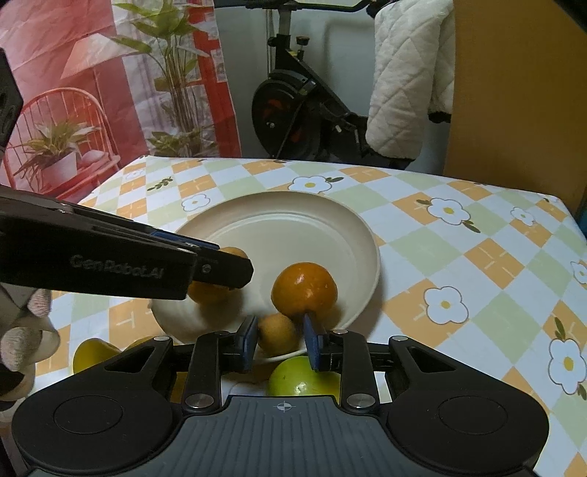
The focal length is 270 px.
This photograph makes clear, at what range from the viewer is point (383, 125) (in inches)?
24.81

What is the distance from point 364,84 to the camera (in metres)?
1.072

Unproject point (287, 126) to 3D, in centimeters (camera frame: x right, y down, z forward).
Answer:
(2.7, -60.6, 117.9)

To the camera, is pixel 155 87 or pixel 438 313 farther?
pixel 155 87

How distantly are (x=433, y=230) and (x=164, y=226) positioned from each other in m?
0.320

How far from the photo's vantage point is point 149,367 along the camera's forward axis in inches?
2.64

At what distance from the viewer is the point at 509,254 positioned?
0.710 feet

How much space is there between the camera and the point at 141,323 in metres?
0.221

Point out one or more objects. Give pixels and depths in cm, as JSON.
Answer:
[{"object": "green apple", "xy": [301, 377], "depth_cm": 13.2}, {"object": "cream plate", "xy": [293, 228], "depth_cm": 27.7}, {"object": "yellow fruit", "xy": [91, 355], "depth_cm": 14.8}]

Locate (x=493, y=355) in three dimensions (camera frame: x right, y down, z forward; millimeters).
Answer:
(160, 75, 151)

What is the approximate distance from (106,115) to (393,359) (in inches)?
40.74

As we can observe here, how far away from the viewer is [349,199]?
322 mm

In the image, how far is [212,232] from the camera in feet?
0.923

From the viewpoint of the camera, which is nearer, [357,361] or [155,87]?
[357,361]

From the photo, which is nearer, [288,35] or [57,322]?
[57,322]

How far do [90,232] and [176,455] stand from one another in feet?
0.196

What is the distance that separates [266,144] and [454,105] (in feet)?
3.673

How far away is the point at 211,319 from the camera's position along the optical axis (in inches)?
8.31
